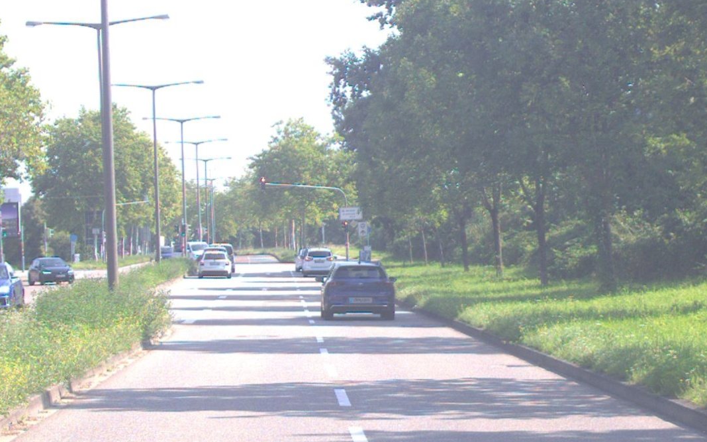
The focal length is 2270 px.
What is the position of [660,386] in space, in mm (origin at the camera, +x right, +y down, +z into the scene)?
(3234, 1732, 23844)

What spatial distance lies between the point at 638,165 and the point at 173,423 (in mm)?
35535

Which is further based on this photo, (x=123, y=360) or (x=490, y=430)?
(x=123, y=360)

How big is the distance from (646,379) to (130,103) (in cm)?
2496

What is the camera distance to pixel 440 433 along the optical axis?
1937 centimetres

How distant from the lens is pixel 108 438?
18823 millimetres

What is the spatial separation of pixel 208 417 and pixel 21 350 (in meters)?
3.67

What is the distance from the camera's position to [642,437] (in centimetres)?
1909

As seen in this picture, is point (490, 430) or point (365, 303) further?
point (365, 303)

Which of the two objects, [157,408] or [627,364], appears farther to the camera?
[627,364]

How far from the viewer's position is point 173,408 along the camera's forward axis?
73.9ft

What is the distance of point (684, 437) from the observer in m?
19.2

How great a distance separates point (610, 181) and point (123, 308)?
23566 mm

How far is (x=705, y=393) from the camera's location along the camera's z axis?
70.9 ft

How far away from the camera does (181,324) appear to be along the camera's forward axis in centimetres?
4358

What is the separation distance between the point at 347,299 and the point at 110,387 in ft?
94.2

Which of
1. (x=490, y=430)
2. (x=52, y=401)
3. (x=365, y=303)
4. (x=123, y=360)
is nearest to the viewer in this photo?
(x=490, y=430)

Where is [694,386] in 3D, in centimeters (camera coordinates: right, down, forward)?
(335, 162, 2228)

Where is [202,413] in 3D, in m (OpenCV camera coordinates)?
(-1.44, 1.82, 21.55)

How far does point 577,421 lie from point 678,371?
2.46 meters

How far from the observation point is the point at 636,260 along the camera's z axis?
222ft

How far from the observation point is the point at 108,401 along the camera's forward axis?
2347cm

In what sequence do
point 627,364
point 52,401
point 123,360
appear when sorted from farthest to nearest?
point 123,360, point 627,364, point 52,401
